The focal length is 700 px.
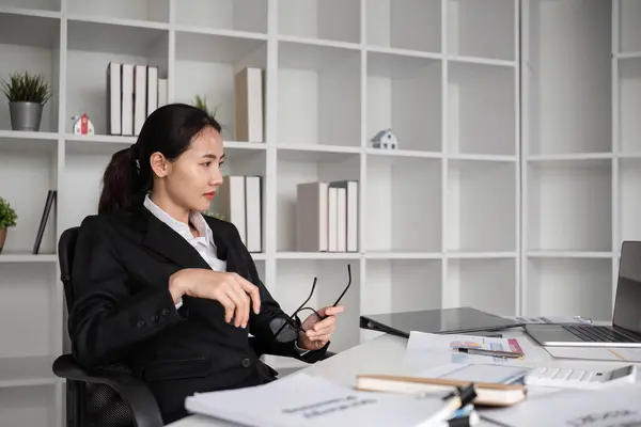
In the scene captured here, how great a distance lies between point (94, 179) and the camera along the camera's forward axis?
280 cm

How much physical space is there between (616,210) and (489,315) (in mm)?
1382

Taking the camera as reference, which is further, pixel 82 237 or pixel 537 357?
pixel 82 237

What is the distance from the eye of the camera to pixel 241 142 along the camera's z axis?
2.67 meters

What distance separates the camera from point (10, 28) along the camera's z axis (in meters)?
2.51

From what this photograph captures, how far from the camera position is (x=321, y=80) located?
3.17 meters

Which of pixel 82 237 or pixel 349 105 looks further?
pixel 349 105

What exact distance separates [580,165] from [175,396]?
238 cm

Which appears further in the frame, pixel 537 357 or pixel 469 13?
pixel 469 13

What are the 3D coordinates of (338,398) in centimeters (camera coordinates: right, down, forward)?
(2, 23, 88)

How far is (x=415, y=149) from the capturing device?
3.19 meters

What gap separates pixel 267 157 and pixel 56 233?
82cm

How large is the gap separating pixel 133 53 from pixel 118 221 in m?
1.36

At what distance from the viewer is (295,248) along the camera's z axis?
3.10 m

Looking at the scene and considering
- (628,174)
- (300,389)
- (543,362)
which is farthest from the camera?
(628,174)

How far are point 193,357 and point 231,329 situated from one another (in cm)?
12

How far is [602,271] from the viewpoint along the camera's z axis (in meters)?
3.35

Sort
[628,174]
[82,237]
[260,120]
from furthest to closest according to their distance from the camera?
[628,174] > [260,120] > [82,237]

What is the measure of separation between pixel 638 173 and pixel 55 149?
2.57m

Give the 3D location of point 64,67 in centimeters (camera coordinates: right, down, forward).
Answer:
(-90, -51, 246)

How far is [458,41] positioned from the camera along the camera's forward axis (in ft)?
11.2

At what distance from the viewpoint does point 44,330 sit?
2.74 m

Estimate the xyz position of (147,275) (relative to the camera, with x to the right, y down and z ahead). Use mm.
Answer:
(-397, 144, 1611)
